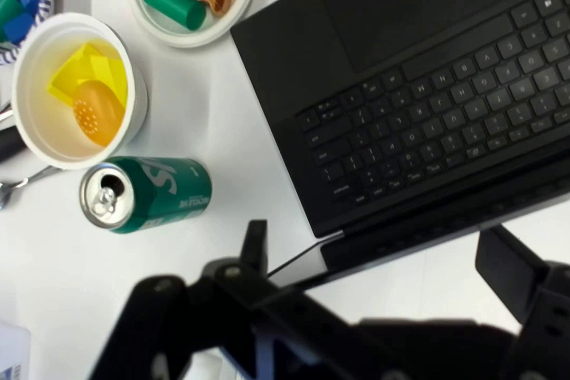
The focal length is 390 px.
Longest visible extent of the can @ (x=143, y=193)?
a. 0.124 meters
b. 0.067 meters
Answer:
a. 0.124 meters
